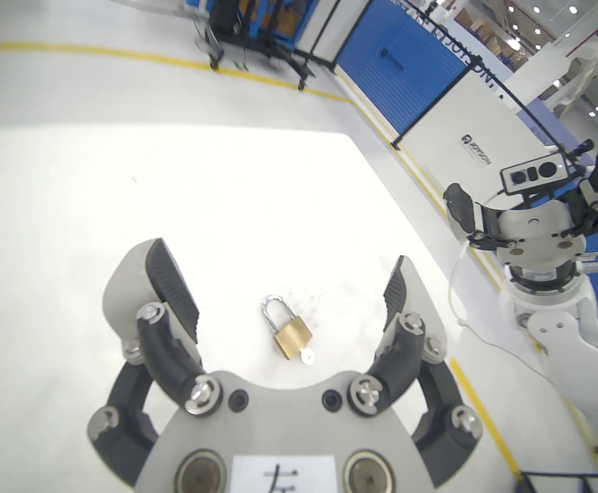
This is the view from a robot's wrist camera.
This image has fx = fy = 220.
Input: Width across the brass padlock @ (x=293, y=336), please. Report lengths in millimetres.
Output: 44 millimetres
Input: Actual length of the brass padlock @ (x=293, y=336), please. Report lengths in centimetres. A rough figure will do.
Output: 10 centimetres
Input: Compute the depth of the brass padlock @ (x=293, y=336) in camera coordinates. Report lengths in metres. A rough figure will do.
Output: 0.28 metres
